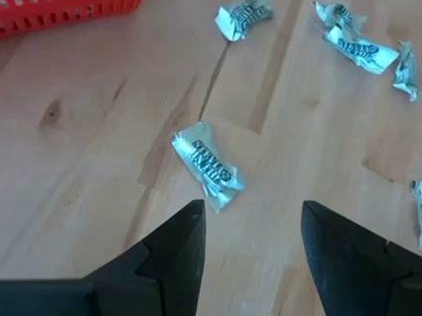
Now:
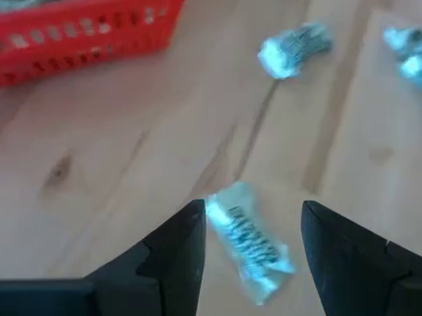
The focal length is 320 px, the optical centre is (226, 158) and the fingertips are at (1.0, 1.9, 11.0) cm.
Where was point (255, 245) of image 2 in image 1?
[212, 168]
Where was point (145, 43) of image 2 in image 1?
[120, 6]
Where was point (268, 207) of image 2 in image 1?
[221, 140]
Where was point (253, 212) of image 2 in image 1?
[210, 143]
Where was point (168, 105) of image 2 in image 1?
[140, 60]
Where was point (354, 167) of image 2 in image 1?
[289, 113]
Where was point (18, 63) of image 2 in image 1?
[7, 19]
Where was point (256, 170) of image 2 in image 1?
[212, 113]
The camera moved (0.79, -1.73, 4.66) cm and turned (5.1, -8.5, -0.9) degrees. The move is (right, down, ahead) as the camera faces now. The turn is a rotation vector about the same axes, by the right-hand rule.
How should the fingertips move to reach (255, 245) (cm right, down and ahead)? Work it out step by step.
Match in image 1: (212, 168)
Lens distortion: small
Corrected for the turn = (212, 168) rotated by (-5.1, 8.5, 0.9) degrees = (259, 197)
Shift in y = 197 - 245 = -48 px
Pixels from centre = 197 - 158 = 39 px
Depth = (focal length · move down - pixels from centre · move ahead) / shift = (320 · (-1.73) - 39 · 4.66) / (-48) = (-553.6 - 181.74) / (-48) = -735.34 / (-48) = 15.3 cm
Right of the camera = (x - centre x) · depth / focal length = (255 - 226) · 15.3 / 320 = 1.4 cm
Down from the camera = (y - centre y) · depth / focal length = (245 - 158) · 15.3 / 320 = 4.2 cm
From the fingertips = (right, down, depth) - fingertips = (1.4, 4.2, 15.3) - (1.0, 1.9, 11.0) = (0.4, 2.3, 4.3) cm
Would the fingertips close on that exact spot? no
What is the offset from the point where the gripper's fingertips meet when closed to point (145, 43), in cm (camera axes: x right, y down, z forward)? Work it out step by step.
Match in image 1: (120, 6)
Lens distortion: small
Corrected for the turn = (120, 6) rotated by (-5.1, 8.5, 0.9) degrees = (175, 43)
Shift in x = 175 - 145 = 30 px
Pixels from centre = 175 - 226 = -51 px
Depth = (focal length · move right - pixels from centre · move ahead) / shift = (320 · 0.79 - (-51) · 4.66) / 30 = (252.8 - (-237.66)) / 30 = 490.46 / 30 = 16.3 cm
Right of the camera = (x - centre x) · depth / focal length = (145 - 226) · 16.3 / 320 = -4.1 cm
Down from the camera = (y - centre y) · depth / focal length = (43 - 158) · 16.3 / 320 = -5.9 cm
From the fingertips = (right, down, depth) - fingertips = (-4.1, -5.9, 16.3) - (1.0, 1.9, 11.0) = (-5.1, -7.8, 5.3) cm
Would the fingertips close on that exact spot? no
